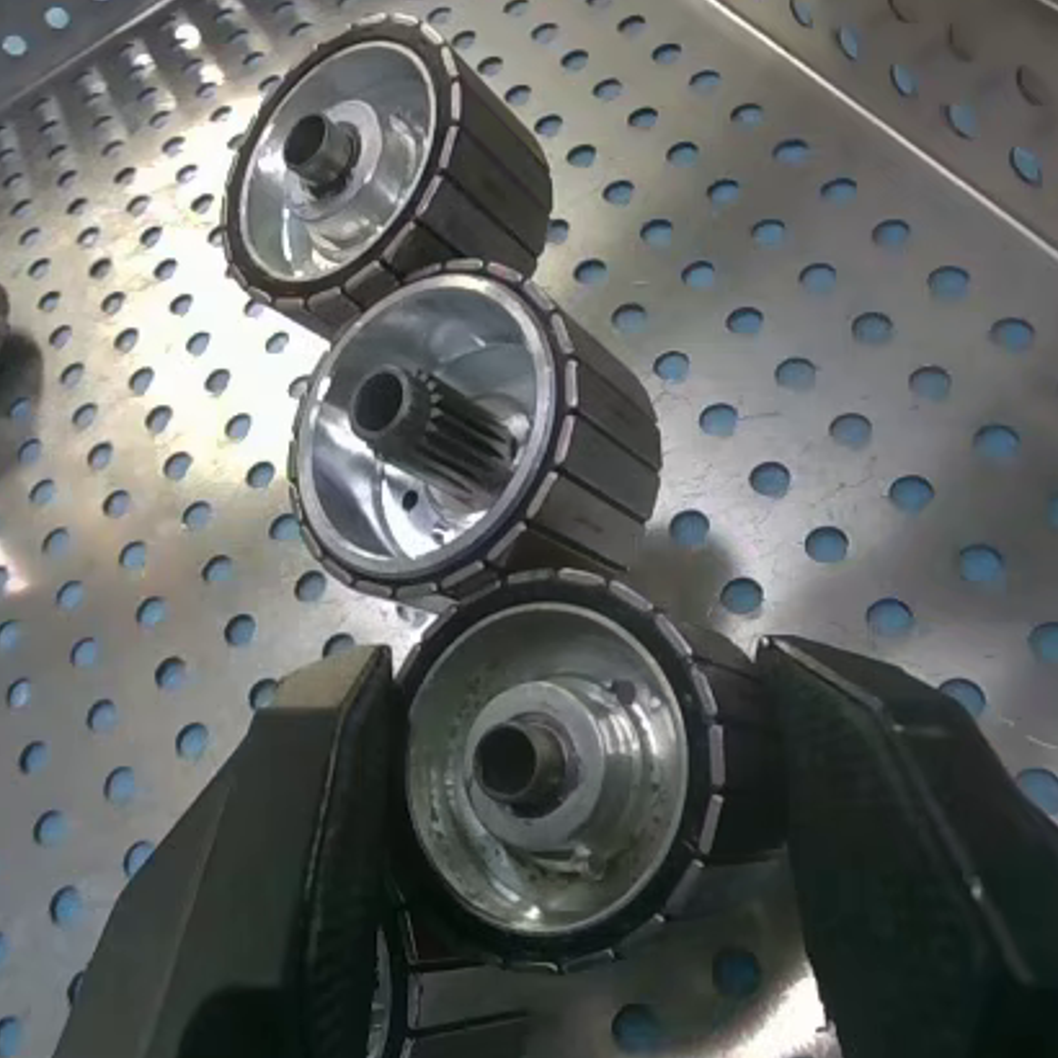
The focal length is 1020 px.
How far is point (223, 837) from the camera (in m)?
0.075
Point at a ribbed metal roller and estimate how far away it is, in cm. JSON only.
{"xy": [587, 747], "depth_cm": 9.8}
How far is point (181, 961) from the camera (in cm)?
6.6
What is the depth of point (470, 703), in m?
0.110
